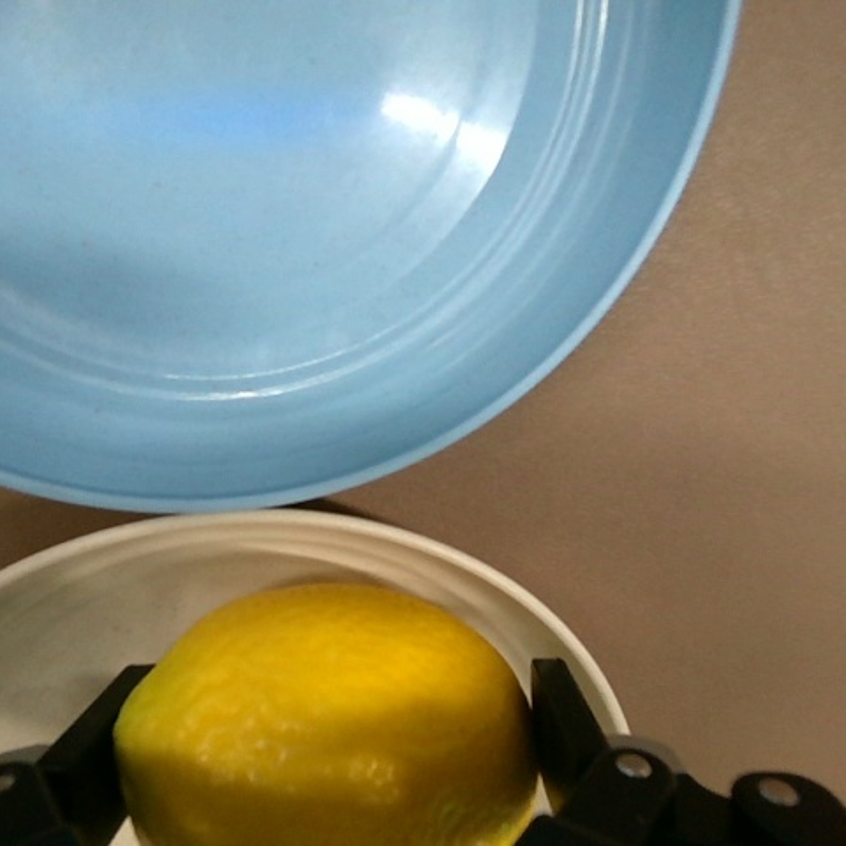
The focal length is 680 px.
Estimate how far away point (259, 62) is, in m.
0.130
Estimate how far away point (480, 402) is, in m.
0.130
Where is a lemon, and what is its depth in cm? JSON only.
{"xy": [319, 714], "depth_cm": 11.4}
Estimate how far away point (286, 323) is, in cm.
14.1
